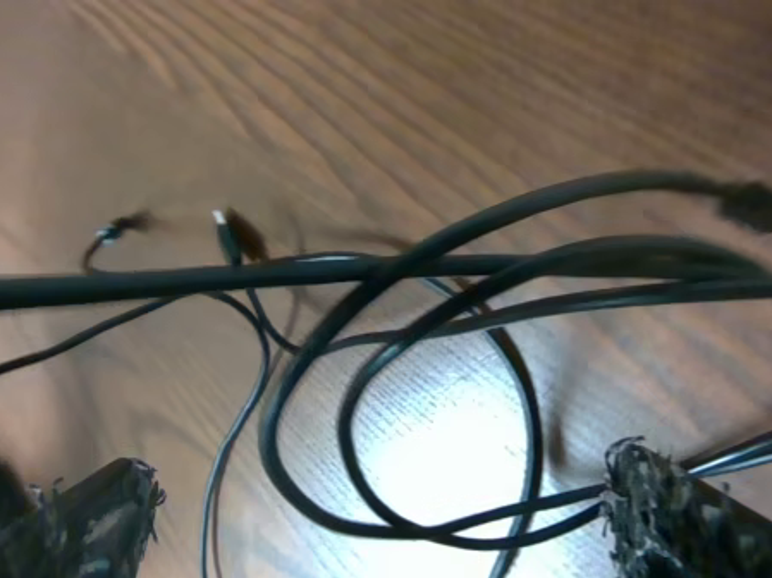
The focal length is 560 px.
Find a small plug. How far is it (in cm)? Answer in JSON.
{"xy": [755, 205], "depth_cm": 19.4}
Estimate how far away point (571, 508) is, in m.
0.233
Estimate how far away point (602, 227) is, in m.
0.222
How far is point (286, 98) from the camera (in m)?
0.307
